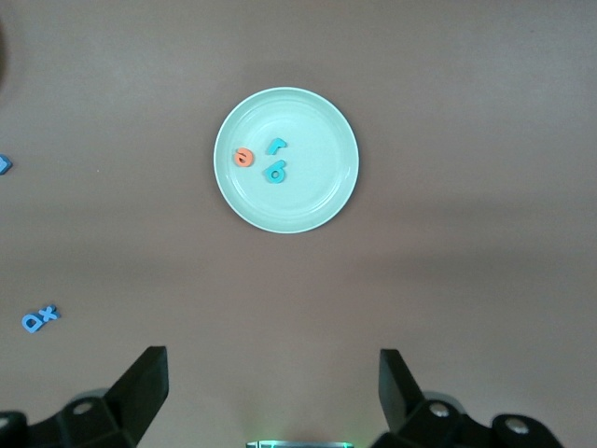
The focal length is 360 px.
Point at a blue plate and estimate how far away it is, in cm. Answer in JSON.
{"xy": [318, 173], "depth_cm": 51.6}
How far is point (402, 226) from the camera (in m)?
0.538
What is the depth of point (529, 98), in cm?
48.5
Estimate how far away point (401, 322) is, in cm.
57.9
